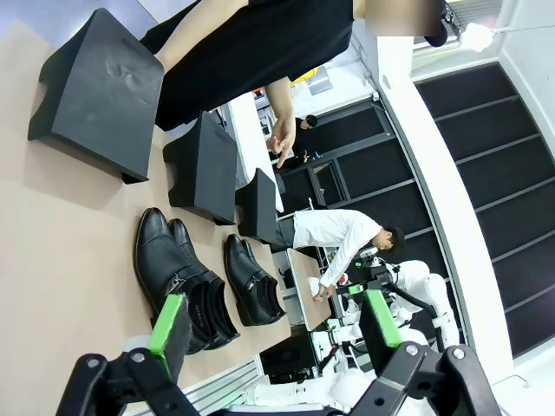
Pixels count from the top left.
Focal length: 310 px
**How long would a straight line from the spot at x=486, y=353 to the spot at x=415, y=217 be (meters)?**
2.059m.

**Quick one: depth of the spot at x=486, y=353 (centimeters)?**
296.1cm.

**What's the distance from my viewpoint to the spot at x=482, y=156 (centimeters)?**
345.1cm.

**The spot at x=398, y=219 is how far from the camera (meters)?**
4.067m.

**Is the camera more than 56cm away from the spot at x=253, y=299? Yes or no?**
Yes.

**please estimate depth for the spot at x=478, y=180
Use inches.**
135.3in.

